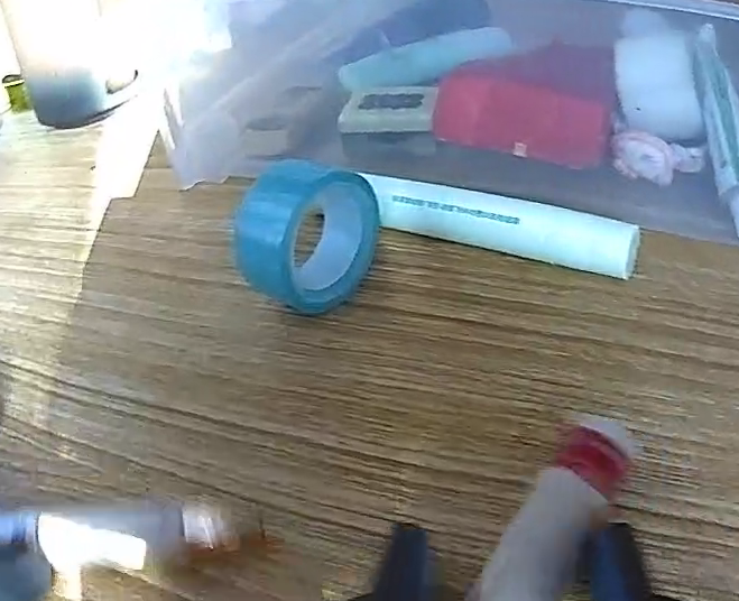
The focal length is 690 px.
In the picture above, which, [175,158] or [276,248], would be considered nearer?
[276,248]

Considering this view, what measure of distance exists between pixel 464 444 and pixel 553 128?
94 millimetres

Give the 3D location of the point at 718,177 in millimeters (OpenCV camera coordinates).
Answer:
(94, -36, 172)

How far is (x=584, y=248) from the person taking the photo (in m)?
0.179

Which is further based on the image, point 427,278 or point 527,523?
point 427,278

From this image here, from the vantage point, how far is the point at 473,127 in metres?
0.200

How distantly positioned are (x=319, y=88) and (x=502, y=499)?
0.140 metres

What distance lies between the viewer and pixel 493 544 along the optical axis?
13.0 cm

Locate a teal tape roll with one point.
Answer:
(306,239)

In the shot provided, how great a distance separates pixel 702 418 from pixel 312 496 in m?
0.090

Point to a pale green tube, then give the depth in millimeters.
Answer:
(519,222), 188 millimeters

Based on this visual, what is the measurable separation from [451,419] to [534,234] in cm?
6.0

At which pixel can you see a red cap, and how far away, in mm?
(593,456), 132 mm

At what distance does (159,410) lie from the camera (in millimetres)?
177

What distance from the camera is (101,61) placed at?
1.079 ft

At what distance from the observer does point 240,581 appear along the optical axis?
135 mm

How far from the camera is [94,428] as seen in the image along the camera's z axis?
177mm

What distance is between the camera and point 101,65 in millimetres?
330

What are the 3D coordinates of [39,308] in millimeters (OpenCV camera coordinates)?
(-118, 0, 227)

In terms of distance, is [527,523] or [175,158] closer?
[527,523]
